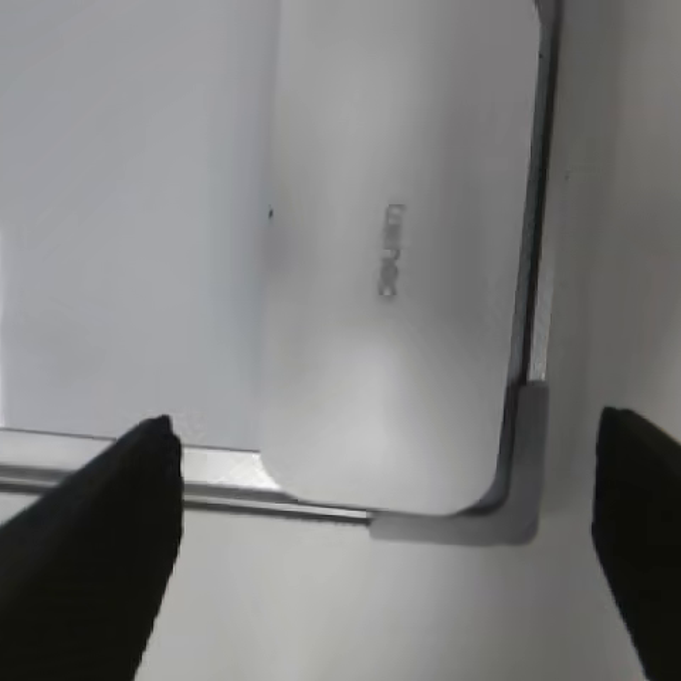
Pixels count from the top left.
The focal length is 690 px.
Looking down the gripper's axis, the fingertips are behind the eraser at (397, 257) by 7.0 centimetres.
